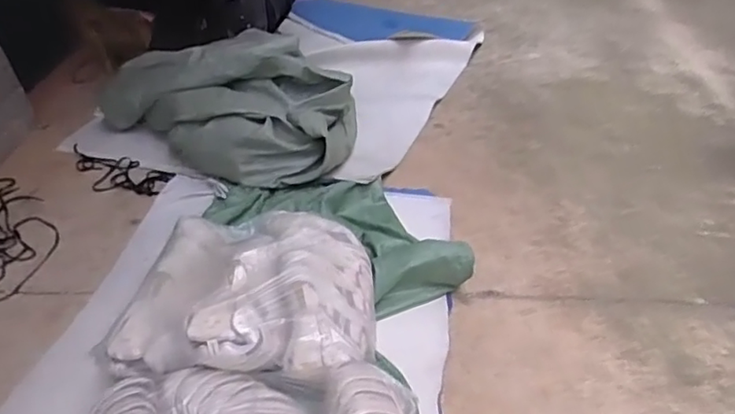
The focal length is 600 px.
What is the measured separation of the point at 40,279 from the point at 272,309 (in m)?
0.689

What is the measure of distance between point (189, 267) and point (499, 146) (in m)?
0.931

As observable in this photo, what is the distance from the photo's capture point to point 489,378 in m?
1.090

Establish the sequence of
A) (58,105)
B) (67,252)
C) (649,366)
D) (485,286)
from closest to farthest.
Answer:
(649,366) → (485,286) → (67,252) → (58,105)

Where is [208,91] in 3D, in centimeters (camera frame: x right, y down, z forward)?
(-43.5, -31.5, 163.8)

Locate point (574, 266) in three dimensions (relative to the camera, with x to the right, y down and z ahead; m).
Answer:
(0.474, 0.136, 1.371)

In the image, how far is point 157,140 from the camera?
1.830 meters

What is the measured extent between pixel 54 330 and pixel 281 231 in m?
0.530

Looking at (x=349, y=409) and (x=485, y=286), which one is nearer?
(x=349, y=409)

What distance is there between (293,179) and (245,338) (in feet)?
2.122

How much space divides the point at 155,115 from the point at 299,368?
1.134 m

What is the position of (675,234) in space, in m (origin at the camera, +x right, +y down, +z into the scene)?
(0.785, 0.069, 1.527)

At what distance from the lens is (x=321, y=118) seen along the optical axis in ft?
5.009

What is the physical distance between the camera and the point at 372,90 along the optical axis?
202.0cm

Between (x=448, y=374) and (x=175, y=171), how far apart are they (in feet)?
3.213

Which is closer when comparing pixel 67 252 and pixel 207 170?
pixel 67 252

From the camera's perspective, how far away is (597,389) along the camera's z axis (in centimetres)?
108.5

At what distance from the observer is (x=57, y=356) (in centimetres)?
108.9

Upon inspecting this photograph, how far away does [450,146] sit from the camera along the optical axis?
1.704 meters

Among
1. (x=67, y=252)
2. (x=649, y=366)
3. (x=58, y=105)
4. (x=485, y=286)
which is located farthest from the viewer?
(x=58, y=105)

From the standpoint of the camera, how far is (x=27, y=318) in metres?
1.281

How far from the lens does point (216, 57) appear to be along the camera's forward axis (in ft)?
5.614
